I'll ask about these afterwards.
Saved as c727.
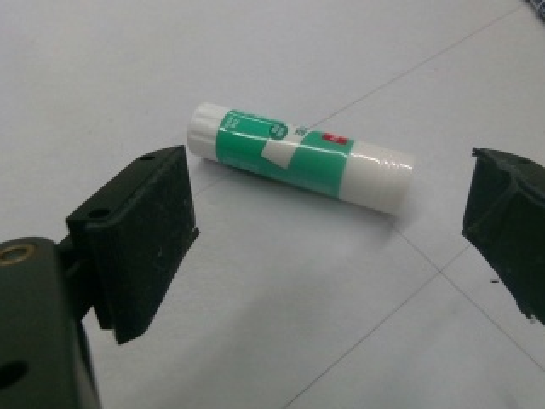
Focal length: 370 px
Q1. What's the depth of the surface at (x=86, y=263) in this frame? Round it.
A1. Approximately 8cm.

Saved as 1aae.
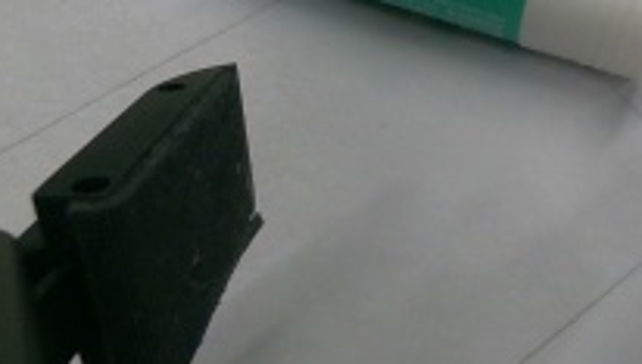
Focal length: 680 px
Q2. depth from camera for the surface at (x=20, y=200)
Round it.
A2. 14cm from the camera.

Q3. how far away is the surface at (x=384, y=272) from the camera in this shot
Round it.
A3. About 12cm.

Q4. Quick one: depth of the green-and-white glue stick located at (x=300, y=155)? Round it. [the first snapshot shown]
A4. About 15cm.

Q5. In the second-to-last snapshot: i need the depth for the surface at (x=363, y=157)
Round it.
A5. 14cm.

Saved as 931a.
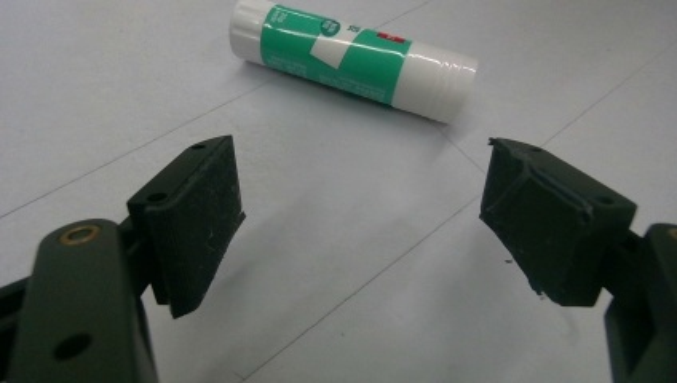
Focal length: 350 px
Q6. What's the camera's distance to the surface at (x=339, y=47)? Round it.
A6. The camera is 13cm from the surface at (x=339, y=47).

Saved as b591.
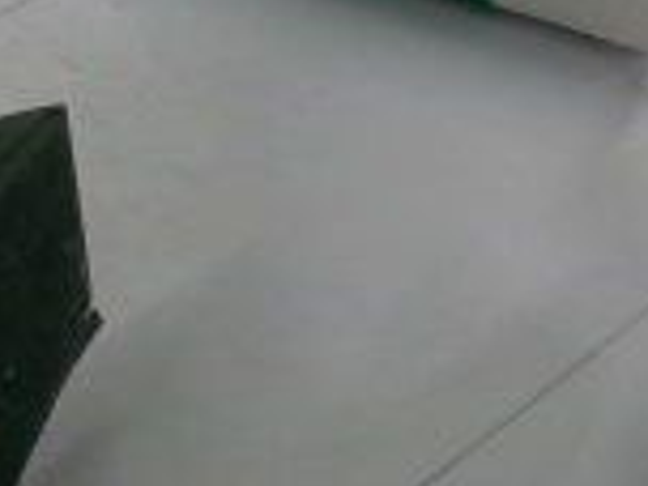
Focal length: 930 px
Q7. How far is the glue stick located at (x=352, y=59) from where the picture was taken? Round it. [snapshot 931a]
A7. The camera is 13cm from the glue stick located at (x=352, y=59).

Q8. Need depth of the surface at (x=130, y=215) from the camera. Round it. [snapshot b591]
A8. 13cm, roughly.

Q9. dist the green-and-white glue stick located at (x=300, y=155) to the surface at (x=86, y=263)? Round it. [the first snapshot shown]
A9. About 9cm apart.

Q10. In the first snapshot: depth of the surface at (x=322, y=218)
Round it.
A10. I'd say 16cm.

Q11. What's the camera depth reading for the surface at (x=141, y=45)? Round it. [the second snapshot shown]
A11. 15cm, roughly.

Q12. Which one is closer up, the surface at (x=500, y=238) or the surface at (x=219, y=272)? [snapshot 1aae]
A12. Should be the surface at (x=219, y=272).

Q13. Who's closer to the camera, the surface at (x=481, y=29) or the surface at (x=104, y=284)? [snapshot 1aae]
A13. the surface at (x=104, y=284)

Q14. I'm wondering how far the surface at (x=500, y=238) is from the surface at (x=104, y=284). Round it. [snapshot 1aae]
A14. About 7cm apart.

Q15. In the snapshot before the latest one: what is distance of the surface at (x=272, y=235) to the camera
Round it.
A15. Roughly 12cm from the viewpoint.

